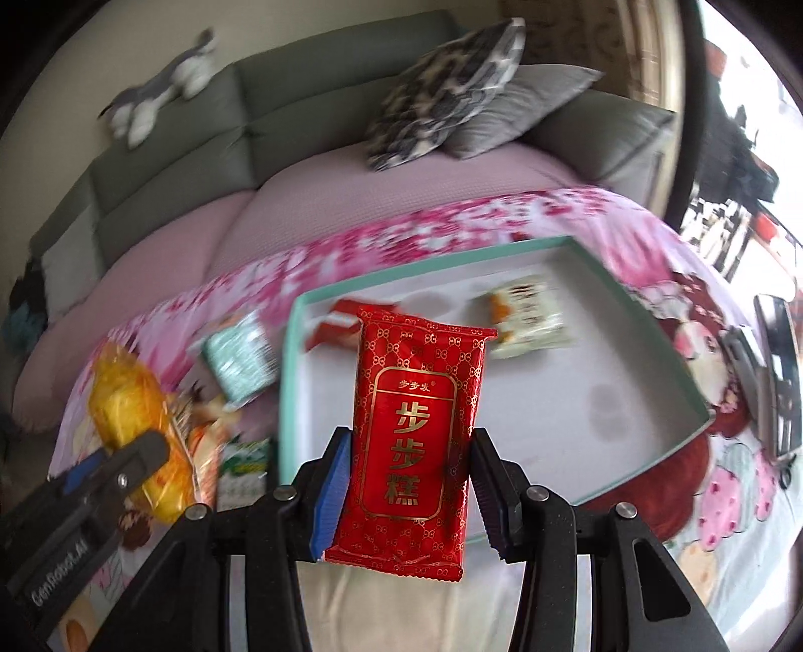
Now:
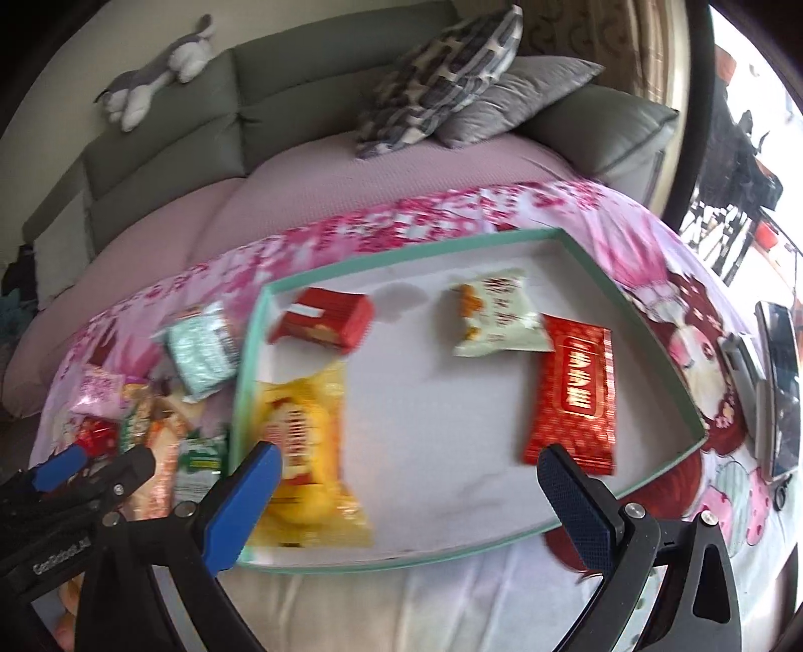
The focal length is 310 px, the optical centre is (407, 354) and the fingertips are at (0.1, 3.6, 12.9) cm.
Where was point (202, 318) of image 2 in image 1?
[239, 329]
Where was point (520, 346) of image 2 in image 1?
[548, 346]
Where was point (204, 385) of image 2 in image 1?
[243, 393]
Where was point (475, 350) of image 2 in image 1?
[510, 352]
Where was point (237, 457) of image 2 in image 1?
[287, 457]
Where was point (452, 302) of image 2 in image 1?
[481, 308]
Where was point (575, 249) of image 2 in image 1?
[584, 254]
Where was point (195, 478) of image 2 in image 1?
[240, 482]
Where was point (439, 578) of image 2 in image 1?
[484, 558]
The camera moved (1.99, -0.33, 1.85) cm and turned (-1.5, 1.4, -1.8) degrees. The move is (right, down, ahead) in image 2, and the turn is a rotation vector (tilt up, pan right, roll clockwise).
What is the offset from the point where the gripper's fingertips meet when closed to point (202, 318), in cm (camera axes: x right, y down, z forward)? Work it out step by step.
Same point in image 1: (239, 329)
Lens distortion: too large to triangulate
Depth ≈ 20.5 cm
Right of the camera ≈ -16.2 cm
Down from the camera ≈ -2.8 cm
Offset = (right, down, depth) - fingertips = (-16.2, -2.8, 20.5) - (0.1, 3.6, 12.9) = (-16.3, -6.4, 7.6) cm
If I closed now, would that point be between the fingertips? no
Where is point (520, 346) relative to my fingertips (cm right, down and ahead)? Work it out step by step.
Same point in image 1: (548, 346)
Lens distortion: too large to triangulate
Depth ≈ 19.7 cm
Right of the camera ≈ 7.6 cm
Down from the camera ≈ -0.5 cm
Offset = (right, down, depth) - fingertips = (7.6, -0.5, 19.7) - (0.1, 3.6, 12.9) = (7.5, -4.1, 6.8) cm
If I closed now, would that point be between the fingertips? no
